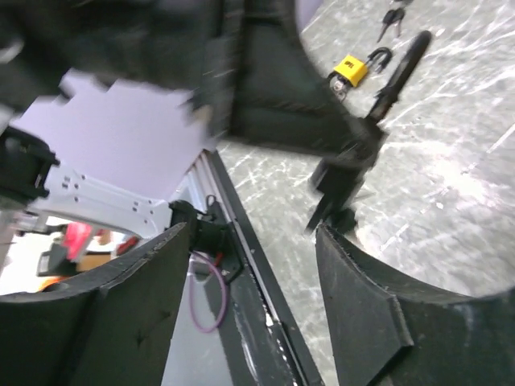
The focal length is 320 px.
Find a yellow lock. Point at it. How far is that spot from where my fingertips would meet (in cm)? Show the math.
Where the fingertips would meet: at (252, 230), depth ~ 14.9 cm
Yellow lock: at (351, 67), depth ~ 51.8 cm
Ahead = object depth - fingertip depth = 51.8 - 14.9 = 36.9 cm
Right of the fingertips ~ 15.0 cm
Down from the fingertips ~ -22.2 cm
Distance = sqrt(ahead**2 + right**2 + down**2) = sqrt(36.9**2 + 15.0**2 + (-22.2)**2) = 45.6 cm
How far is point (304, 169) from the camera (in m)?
0.556
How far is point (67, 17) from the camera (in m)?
0.172
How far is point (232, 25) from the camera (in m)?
0.141
